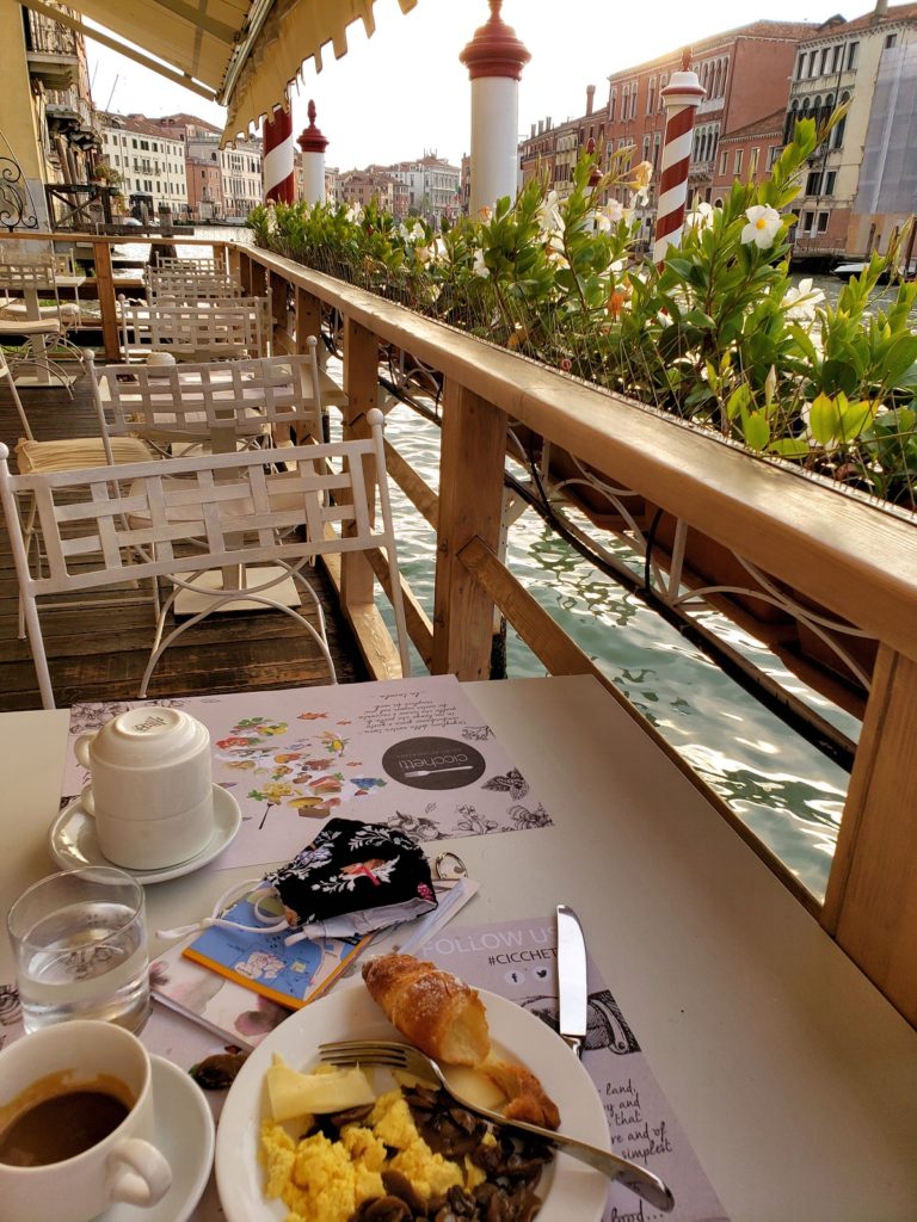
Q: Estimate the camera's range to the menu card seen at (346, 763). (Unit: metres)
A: 1.013 m
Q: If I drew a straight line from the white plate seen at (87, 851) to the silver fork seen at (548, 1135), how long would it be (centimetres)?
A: 39.0 cm
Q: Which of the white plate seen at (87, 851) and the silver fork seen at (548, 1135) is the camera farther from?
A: the white plate
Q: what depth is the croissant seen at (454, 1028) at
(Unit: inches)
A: 27.6 in
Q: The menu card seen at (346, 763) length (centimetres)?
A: 35.9 cm
